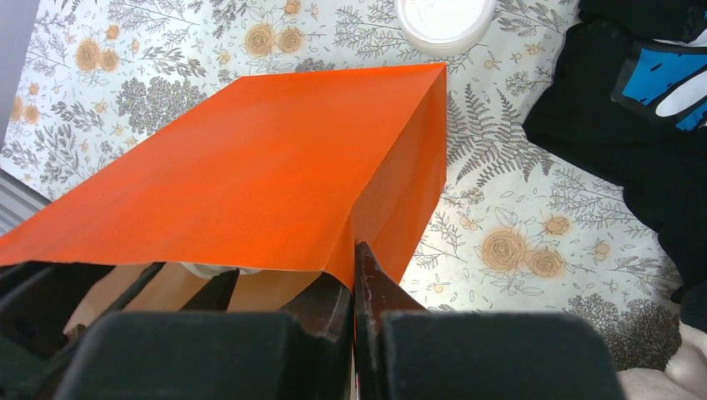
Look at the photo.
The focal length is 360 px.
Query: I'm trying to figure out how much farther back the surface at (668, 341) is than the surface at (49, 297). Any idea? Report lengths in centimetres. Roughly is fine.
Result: 20
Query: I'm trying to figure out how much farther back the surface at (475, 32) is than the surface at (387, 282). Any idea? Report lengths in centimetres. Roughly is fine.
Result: 24
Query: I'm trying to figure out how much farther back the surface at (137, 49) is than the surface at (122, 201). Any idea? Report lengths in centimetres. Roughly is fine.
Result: 32
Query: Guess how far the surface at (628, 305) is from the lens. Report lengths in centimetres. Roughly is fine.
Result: 34
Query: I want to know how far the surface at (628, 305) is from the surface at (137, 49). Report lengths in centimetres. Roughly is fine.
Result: 65
